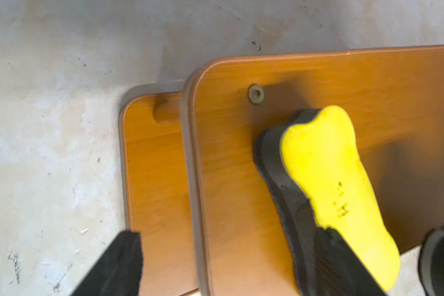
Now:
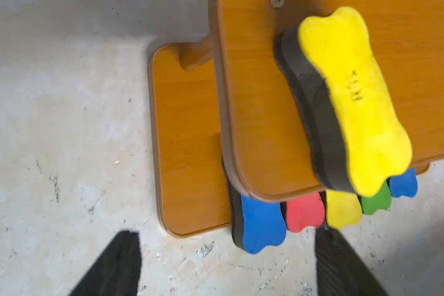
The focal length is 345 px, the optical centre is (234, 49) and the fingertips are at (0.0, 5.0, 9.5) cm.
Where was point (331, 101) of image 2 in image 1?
[316, 224]
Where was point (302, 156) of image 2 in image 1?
[284, 271]
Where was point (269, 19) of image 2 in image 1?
[248, 117]
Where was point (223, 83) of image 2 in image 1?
[198, 201]
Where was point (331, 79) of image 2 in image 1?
[316, 199]
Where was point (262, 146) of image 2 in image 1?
[241, 269]
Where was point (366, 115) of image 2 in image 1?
[352, 231]
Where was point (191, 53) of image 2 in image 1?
[166, 106]
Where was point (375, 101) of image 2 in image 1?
[362, 212]
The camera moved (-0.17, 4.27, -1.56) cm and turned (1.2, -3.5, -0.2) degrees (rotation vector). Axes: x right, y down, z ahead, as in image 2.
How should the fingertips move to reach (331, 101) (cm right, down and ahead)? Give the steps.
Same point in image 1: (316, 224)
Lens distortion: small
Without the rotation = (316, 224) rotated by (-1.2, 3.5, 0.2) degrees = (339, 237)
Parallax in y = 237 - 101 = 136 px
Pixels from centre = 237 - 49 = 188 px
Depth = (focal length * move down - pixels from centre * move ahead) / parallax = (345 * 4.27 - 188 * (-1.56)) / 136 = (1473.15 - (-293.28)) / 136 = 1766.43 / 136 = 13.0 cm
Right of the camera: about 3.7 cm
Down from the camera: about 1.8 cm
From the fingertips = (right, down, depth) - fingertips = (3.7, 1.8, 13.0) - (0.0, 5.0, 9.5) = (3.7, -3.2, 3.5) cm
Is that point where the fingertips would close? no
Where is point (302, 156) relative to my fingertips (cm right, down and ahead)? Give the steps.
Same point in image 1: (284, 271)
Lens distortion: small
Without the rotation = (284, 271) rotated by (-1.2, 3.5, 0.2) degrees = (306, 284)
Parallax in y = 284 - 156 = 128 px
Pixels from centre = 284 - 49 = 235 px
Depth = (focal length * move down - pixels from centre * move ahead) / parallax = (345 * 4.27 - 235 * (-1.56)) / 128 = (1473.15 - (-366.6)) / 128 = 1839.75 / 128 = 14.4 cm
Right of the camera: about 2.9 cm
Down from the camera: about 4.2 cm
From the fingertips = (right, down, depth) - fingertips = (2.9, 4.2, 14.4) - (0.0, 5.0, 9.5) = (2.9, -0.8, 4.9) cm
Is that point where the fingertips would close? no
